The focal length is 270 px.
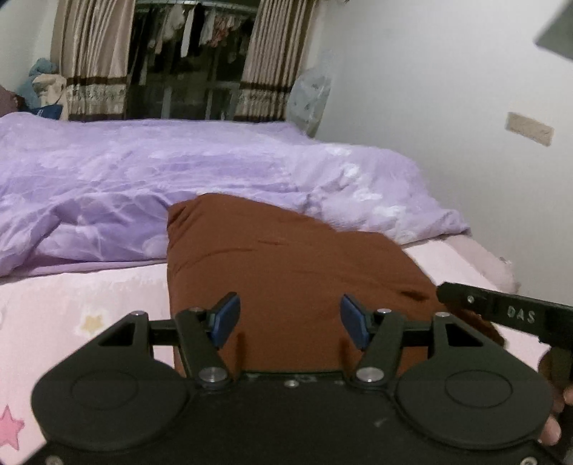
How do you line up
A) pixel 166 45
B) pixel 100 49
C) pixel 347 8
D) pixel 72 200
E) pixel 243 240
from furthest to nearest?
pixel 166 45, pixel 347 8, pixel 100 49, pixel 72 200, pixel 243 240

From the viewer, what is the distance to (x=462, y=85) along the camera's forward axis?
1.065m

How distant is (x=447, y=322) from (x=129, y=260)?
1.352 ft

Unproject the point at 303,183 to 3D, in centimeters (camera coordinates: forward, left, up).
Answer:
(59.9, -2.3, 11.0)

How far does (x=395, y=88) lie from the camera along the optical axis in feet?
4.951

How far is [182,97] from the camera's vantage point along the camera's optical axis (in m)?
3.020

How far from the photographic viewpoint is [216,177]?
525 millimetres

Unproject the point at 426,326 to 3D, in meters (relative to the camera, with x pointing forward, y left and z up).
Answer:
(0.091, -0.052, -0.037)

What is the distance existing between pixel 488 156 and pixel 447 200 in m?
0.360

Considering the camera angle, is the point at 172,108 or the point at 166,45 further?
the point at 172,108

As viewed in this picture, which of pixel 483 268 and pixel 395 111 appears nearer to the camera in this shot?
pixel 483 268

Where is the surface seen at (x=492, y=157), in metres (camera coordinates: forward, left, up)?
(1.002, -0.974, 0.367)

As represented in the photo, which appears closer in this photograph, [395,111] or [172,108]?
[395,111]

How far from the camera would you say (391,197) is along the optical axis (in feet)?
2.182

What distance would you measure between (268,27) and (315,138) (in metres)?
1.188

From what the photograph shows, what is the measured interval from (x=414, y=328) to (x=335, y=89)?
2390 mm

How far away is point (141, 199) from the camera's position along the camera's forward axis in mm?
383

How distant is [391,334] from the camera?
8.0 centimetres

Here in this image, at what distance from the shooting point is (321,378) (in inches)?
2.30

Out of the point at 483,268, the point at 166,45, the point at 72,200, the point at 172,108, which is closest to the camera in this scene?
the point at 72,200

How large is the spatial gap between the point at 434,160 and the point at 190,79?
3092mm

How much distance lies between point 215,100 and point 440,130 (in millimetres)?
2948

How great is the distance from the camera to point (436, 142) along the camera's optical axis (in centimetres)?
130.4
